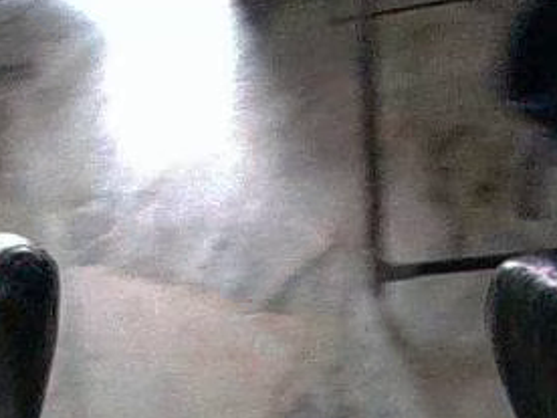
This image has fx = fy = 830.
**Question:** What is the true 3D distance from the point at <233, 261> to the point at <358, 372>? (in inches)
**Answer:** 8.2 inches.

**Question:** Which is farther out, the point at <358, 372> or the point at <59, 221>?
**Answer:** The point at <59, 221>.

**Question:** From where this photo was taken, how far away is the point at <105, 215>? (in inches)
**Answer:** 41.1 inches.

